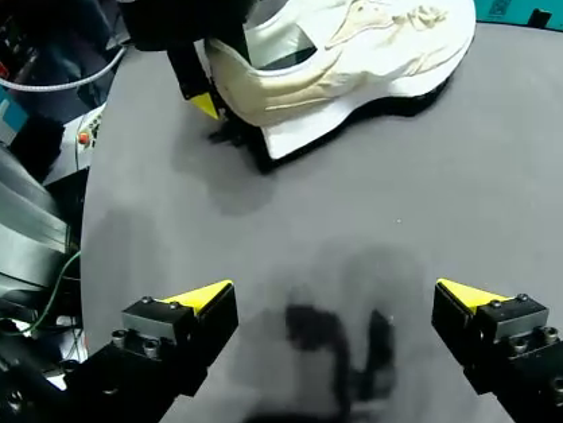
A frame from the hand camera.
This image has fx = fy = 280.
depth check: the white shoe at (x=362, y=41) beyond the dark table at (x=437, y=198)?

Nope.

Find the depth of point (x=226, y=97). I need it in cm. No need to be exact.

21

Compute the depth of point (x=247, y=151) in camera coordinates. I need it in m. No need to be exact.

0.29

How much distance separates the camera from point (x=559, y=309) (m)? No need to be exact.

0.17

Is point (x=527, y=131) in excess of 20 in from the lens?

Nope.

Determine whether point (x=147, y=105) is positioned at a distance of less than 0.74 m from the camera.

Yep.

